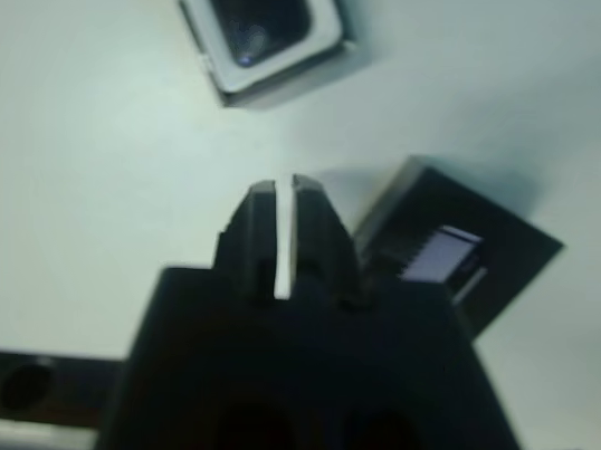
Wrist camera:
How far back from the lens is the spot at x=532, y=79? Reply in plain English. The depth at the spot at x=532, y=79 is 120 millimeters.
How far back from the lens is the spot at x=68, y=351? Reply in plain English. The depth at the spot at x=68, y=351 is 189 millimeters.
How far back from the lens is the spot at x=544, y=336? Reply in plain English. The depth at the spot at x=544, y=336 is 151 millimeters.
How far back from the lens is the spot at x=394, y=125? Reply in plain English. The depth at the spot at x=394, y=125 is 130 millimeters.
